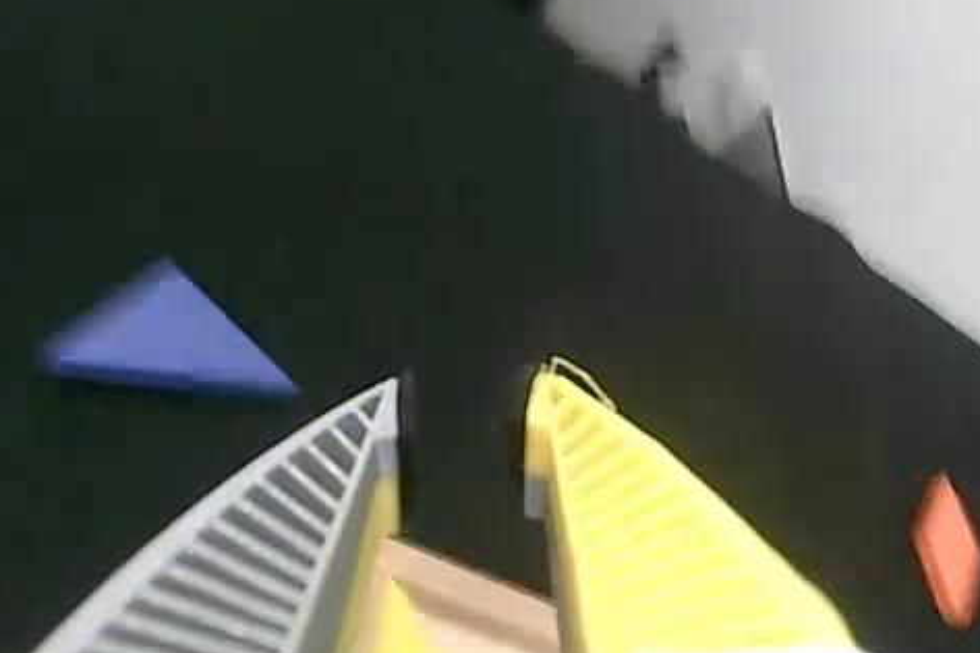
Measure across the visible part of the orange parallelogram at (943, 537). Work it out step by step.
Physical size ≈ 6.2 cm
Opposite edges: (926, 484), (972, 622)
Size in the image = √((972 − 926)² + (622 − 484)²) = 145 px
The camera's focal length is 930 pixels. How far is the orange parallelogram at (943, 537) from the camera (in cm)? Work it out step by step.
Depth = focal length × physical size ÷ size in the image = 930 × 6.2 ÷ 145 = 39.8 cm
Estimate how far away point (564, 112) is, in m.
0.46
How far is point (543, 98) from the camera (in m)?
0.46
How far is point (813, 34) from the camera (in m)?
1.10
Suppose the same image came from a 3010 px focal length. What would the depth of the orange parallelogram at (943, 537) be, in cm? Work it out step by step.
Depth = focal length × physical size ÷ size in the image = 3010 × 6.2 ÷ 145 = 128.7 cm
